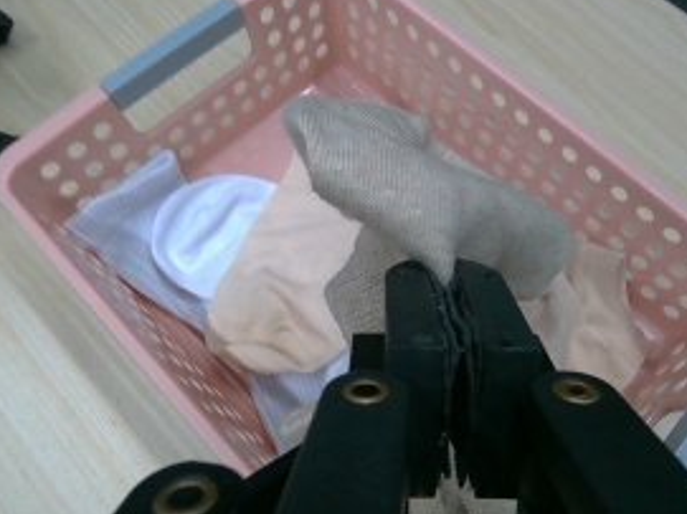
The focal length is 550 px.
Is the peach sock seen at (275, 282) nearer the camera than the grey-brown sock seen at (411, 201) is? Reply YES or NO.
NO
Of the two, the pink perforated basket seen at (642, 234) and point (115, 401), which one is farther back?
Point (115, 401), by depth.
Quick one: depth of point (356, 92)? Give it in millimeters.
361 mm from the camera.
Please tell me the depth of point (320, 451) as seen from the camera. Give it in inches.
2.4 in, roughly.
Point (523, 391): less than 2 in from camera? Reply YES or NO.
NO
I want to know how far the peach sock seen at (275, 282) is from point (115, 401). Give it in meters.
About 0.105 m apart.
